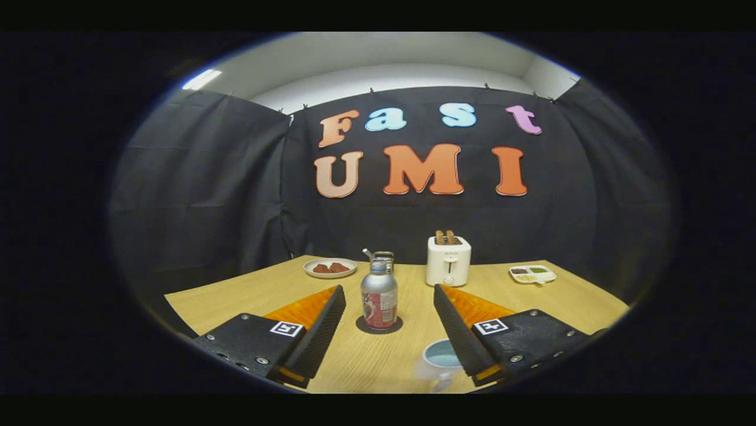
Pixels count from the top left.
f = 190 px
2 inches: is the silver bottle wider than that? Answer: Yep.
Which is the far one, the divided snack tray or the silver bottle? Answer: The divided snack tray.
